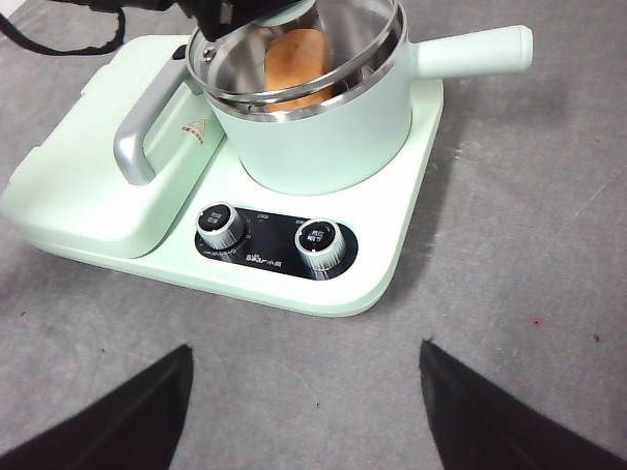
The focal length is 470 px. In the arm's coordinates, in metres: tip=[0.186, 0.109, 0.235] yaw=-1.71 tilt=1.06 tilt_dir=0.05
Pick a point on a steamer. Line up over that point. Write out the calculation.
Steamer: pixel (320, 129)
Spot straight below the gripper: below the picture
Gap right in the picture: about -0.018 m
Gap up in the picture: about 0.206 m
Picture right, in the arm's axes = (cos(yaw), sin(yaw)) = (cos(-1.71), sin(-1.71)) = (-0.139, -0.990)
Picture up, in the arm's axes = (-sin(yaw), cos(yaw)) = (0.990, -0.139)
Move = gap right * picture right + gap up * picture up = -0.018 * (-0.139, -0.990) + 0.206 * (0.990, -0.139) = (0.206, -0.011) m
Target = tip + move = (0.186, 0.109) + (0.206, -0.011) = (0.392, 0.098) m
Distance to move = sqrt(0.206^2 + (-0.011)^2) = 0.206 m
Lined up before moving (within 0.02 m)? 0.206 >= 0.02, so no
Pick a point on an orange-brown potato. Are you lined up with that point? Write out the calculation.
Orange-brown potato: pixel (297, 63)
Spot straight below the gripper: below the picture
Gap right in the picture: about -0.029 m
Gap up in the picture: about 0.267 m
Picture right, in the arm's axes = (cos(yaw), sin(yaw)) = (cos(-1.71), sin(-1.71)) = (-0.139, -0.990)
Picture up, in the arm's axes = (-sin(yaw), cos(yaw)) = (0.990, -0.139)
Move = gap right * picture right + gap up * picture up = -0.029 * (-0.139, -0.990) + 0.267 * (0.990, -0.139) = (0.268, -0.008) m
Target = tip + move = (0.186, 0.109) + (0.268, -0.008) = (0.454, 0.101) m
Distance to move = sqrt(0.268^2 + (-0.008)^2) = 0.268 m
Lined up (within 0.02 m)? 0.268 >= 0.02, so no
